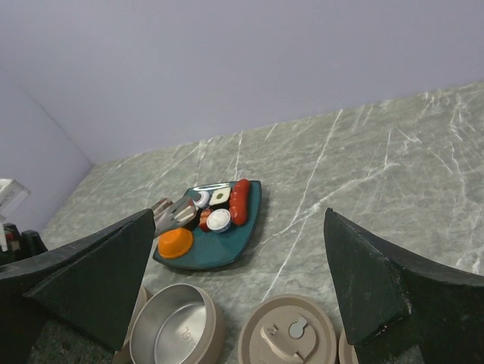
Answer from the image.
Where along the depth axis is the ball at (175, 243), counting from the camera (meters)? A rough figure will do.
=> 0.50 m.
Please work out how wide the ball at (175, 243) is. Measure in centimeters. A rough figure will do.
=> 6 cm.
